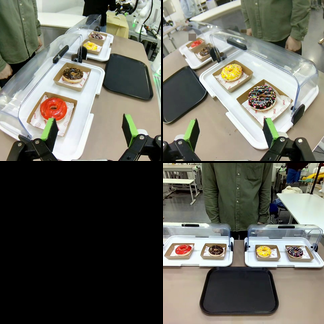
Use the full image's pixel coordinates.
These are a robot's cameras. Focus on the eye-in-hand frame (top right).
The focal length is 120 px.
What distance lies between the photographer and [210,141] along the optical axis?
35.6cm

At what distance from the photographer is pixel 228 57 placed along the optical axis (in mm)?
604

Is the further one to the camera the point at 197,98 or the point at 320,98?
the point at 197,98

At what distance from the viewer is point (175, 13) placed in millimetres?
3342

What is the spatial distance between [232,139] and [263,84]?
0.723 ft

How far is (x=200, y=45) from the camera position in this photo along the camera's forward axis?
80.1cm

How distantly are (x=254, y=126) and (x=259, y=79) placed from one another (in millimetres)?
195

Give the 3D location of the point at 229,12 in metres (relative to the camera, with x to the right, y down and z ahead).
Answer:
(-0.170, -0.837, 1.334)

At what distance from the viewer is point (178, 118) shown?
1.466ft

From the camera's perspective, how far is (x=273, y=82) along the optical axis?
0.46 m

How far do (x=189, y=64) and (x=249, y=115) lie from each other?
494mm

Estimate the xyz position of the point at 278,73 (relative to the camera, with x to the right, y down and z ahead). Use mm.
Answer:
(143, -29, 488)

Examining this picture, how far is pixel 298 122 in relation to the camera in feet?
1.10

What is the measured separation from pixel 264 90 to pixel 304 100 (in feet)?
0.45

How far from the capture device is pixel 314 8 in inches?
117.29

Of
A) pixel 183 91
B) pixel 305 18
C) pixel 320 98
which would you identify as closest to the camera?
pixel 320 98

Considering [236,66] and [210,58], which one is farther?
[210,58]
